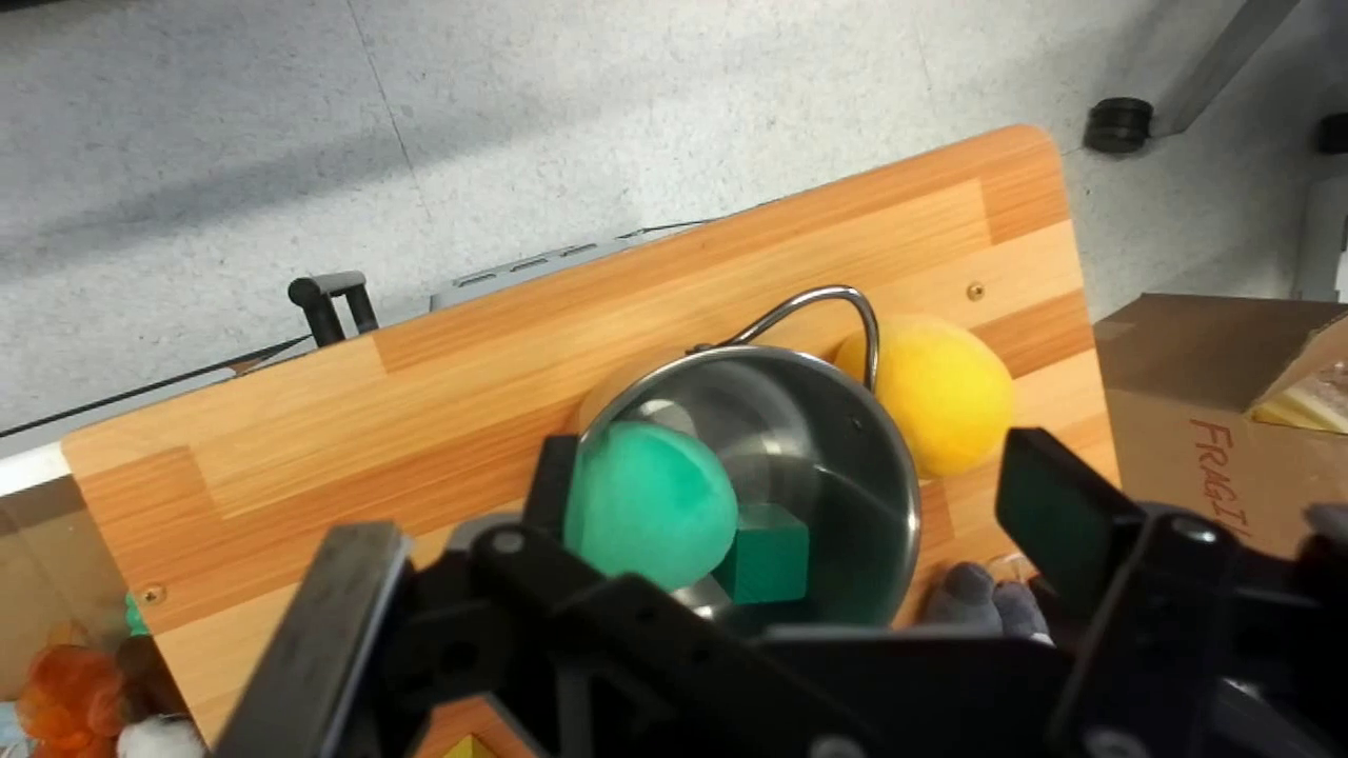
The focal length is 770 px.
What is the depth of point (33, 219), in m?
0.715
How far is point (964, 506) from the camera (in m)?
0.339
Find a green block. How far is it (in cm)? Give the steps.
Location: (760, 575)
Opposite edges: (760, 503), (760, 602)
Apparent size = 602 - 503 = 99 px
Real size ~ 3.6 cm
Depth = focal length * real size / apparent size = 770 * 3.6 / 99 = 28.0 cm
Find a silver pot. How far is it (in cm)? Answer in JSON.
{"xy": [797, 430], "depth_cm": 28.5}
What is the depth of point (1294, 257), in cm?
105.6
